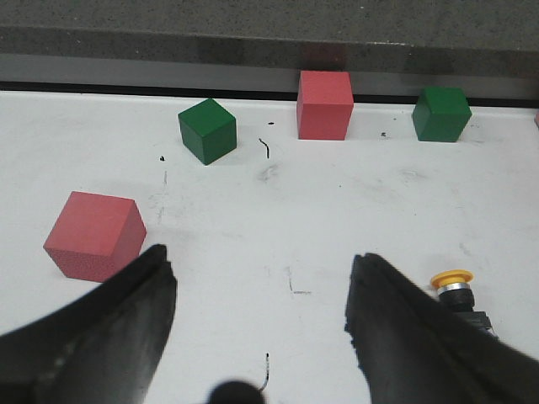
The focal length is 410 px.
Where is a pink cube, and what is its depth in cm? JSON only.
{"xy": [324, 107], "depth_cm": 47.2}
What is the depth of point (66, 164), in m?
0.475
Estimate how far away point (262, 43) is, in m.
0.488
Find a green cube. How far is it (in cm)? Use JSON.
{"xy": [206, 124], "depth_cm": 45.6}
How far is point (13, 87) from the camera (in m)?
0.548
